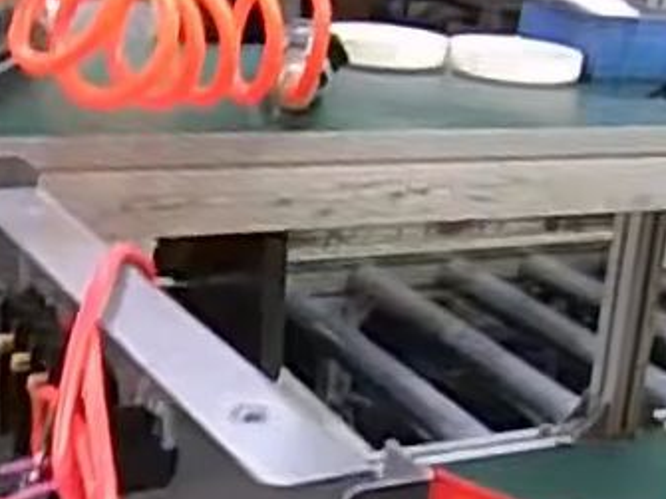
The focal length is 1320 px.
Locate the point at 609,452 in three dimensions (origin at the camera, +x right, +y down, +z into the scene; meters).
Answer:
(0.269, 0.198, 1.275)

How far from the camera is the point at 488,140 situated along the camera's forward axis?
81.7cm

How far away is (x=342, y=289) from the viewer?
6.306 ft

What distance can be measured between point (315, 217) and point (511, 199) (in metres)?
0.142

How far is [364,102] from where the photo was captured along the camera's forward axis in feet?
3.264

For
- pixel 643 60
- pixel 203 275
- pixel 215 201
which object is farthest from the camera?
pixel 203 275

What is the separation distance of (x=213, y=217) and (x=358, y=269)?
117.1 centimetres

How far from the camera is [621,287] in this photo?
4.306 ft

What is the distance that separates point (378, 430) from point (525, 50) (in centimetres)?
104.7

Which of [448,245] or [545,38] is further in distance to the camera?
[448,245]

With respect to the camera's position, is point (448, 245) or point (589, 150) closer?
point (589, 150)

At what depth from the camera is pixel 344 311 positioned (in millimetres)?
1900

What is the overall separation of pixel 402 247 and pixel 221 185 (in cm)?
121.5

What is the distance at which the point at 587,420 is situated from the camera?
1313 millimetres

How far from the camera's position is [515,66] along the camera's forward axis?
101.5 cm

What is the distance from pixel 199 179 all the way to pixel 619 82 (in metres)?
0.394

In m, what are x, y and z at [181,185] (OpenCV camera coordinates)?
(-0.084, -0.035, 0.743)

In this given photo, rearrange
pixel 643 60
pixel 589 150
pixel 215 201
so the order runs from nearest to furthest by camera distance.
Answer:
pixel 215 201 → pixel 589 150 → pixel 643 60

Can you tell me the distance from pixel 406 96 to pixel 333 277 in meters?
0.930

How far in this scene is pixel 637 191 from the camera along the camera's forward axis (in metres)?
0.878

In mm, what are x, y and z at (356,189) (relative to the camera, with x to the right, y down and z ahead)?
(14, -35, 787)

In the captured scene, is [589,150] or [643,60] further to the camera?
[643,60]

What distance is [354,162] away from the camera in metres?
0.783
